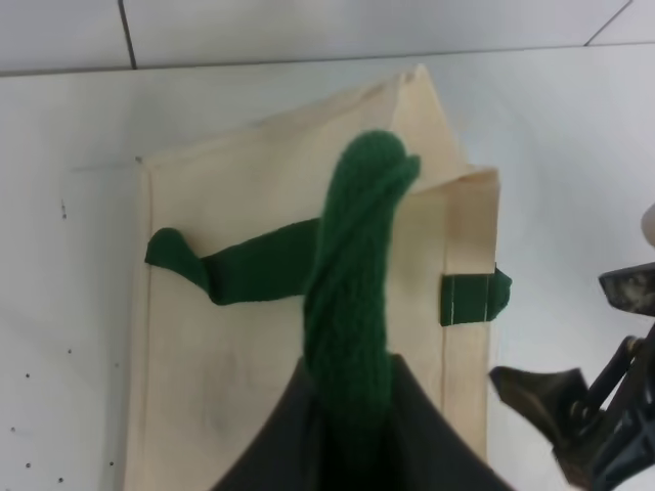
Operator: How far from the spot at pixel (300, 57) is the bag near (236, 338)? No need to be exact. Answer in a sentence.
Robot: I'd say 22 centimeters.
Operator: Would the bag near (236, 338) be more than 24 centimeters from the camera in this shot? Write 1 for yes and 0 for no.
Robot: 1
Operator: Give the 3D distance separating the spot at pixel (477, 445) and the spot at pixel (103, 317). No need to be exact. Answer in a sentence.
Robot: That's roughly 27 centimeters.
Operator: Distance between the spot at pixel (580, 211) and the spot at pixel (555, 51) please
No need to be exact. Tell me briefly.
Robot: 14 centimeters or so.
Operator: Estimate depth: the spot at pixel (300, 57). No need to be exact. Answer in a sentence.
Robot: The camera is 47 centimeters from the spot at pixel (300, 57).
